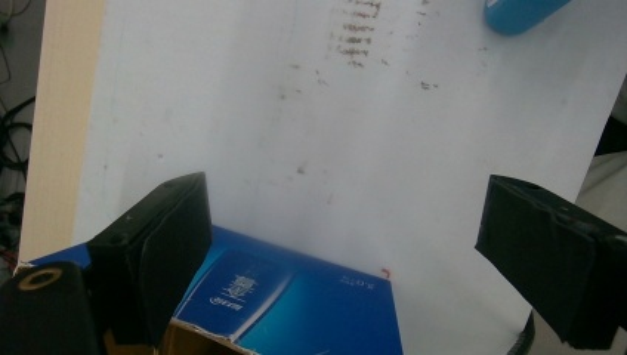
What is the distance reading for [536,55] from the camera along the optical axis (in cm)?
28.5

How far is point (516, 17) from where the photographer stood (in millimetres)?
250

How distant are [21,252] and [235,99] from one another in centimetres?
35.2

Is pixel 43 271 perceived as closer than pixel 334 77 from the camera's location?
Yes

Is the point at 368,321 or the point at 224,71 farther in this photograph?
the point at 224,71

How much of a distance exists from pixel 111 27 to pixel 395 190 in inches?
13.46

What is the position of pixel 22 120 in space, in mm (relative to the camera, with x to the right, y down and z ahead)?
(-1037, -204, 1135)

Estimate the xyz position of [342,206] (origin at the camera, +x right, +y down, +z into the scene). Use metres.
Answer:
(0.029, 0.029, 0.325)

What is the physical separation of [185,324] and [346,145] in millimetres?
206

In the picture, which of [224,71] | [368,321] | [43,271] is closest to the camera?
[43,271]

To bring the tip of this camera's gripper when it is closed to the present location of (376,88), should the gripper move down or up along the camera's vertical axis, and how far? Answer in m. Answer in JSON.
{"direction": "up", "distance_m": 0.093}

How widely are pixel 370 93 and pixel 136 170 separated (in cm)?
26.5

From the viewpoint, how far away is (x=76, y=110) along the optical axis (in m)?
0.368

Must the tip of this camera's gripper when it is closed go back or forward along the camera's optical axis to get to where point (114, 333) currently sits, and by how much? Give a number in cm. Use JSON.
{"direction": "back", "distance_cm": 4.8}

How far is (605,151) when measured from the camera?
1.614 feet

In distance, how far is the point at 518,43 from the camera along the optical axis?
285mm

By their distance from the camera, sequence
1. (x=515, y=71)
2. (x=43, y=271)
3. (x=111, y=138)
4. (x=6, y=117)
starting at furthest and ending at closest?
(x=6, y=117) > (x=111, y=138) > (x=515, y=71) > (x=43, y=271)

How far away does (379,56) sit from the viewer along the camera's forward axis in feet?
0.994

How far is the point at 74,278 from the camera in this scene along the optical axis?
0.059 meters

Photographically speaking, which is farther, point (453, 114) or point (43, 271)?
point (453, 114)

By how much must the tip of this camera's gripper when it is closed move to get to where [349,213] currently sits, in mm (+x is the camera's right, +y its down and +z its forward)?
(26, 29, 212)

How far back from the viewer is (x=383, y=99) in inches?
12.09

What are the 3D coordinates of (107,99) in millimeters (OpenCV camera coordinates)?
(-226, -85, 349)

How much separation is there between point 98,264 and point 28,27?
4.914 ft

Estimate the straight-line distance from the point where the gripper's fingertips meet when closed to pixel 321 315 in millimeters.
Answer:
153

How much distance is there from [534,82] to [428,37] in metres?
0.103

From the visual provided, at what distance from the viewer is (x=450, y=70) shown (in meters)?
0.296
